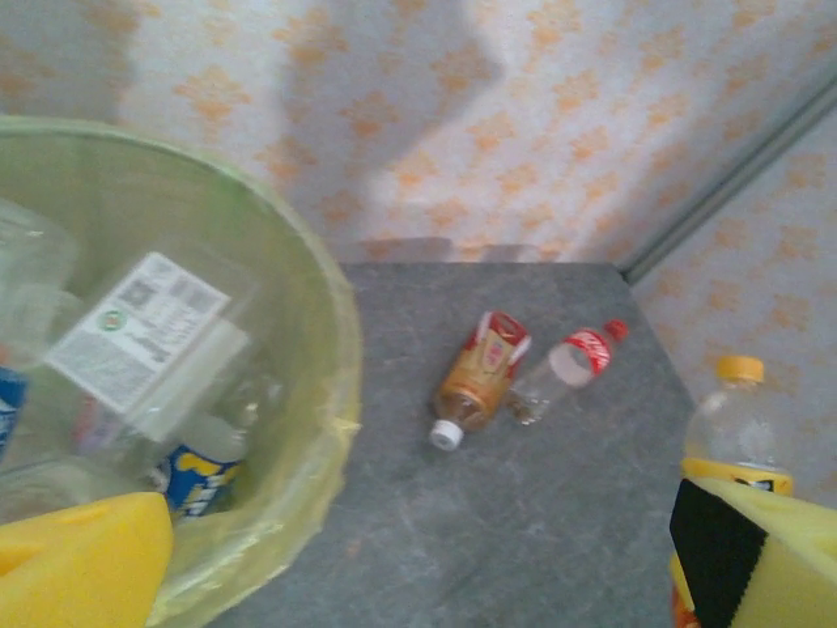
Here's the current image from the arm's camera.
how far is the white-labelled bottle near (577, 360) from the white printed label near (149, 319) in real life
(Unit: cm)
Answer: 51.6
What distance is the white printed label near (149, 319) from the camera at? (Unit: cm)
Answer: 29.1
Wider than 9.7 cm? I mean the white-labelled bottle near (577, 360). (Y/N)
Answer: N.
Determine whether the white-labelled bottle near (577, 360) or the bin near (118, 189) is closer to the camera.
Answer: bin
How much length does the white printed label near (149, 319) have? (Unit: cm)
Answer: 8.4
